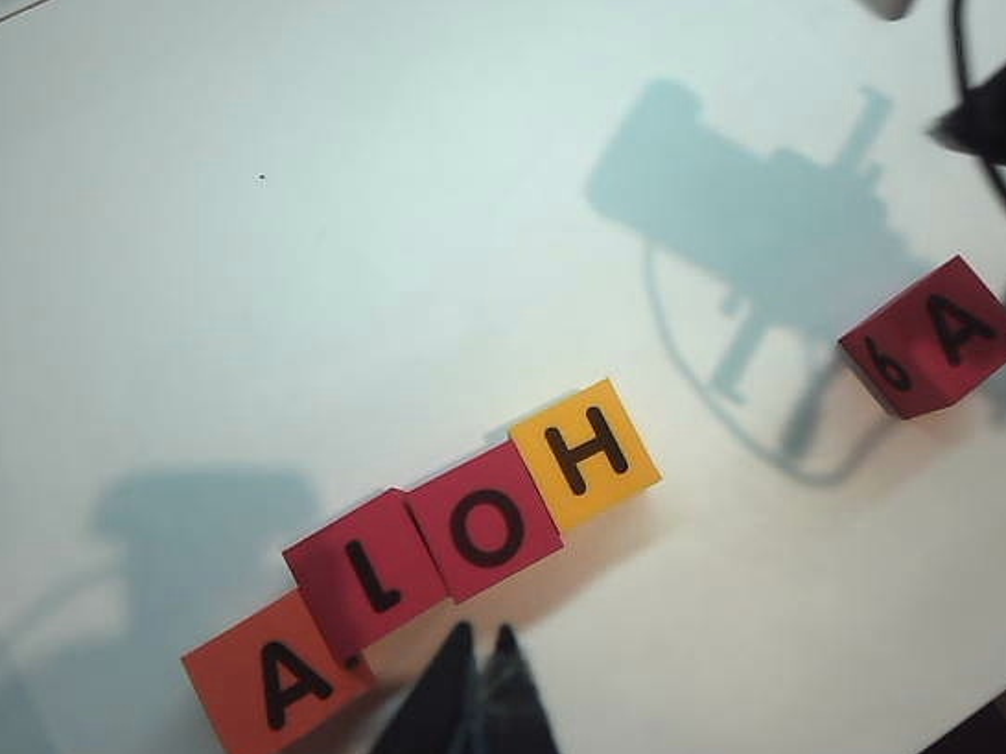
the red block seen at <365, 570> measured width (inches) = 2.0
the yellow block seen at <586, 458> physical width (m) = 0.049
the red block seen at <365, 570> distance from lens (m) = 0.345
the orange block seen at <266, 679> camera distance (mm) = 333
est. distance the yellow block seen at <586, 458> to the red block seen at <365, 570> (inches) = 4.0
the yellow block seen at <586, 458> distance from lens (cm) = 36.0
